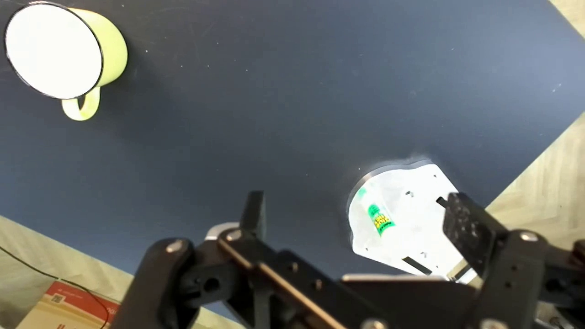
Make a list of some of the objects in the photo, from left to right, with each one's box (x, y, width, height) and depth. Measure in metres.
yellow enamel mug: [4, 1, 124, 120], 0.347 m
red beige cardboard box: [16, 281, 103, 48], 1.394 m
green white glue stick: [357, 187, 38, 50], 0.466 m

